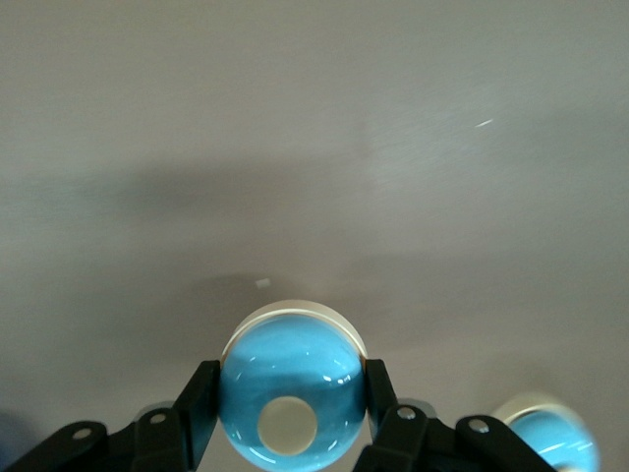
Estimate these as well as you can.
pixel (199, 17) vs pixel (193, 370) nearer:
Pixel (199, 17).
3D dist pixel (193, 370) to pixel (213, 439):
5.2 centimetres.
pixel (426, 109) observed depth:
22.5 centimetres.
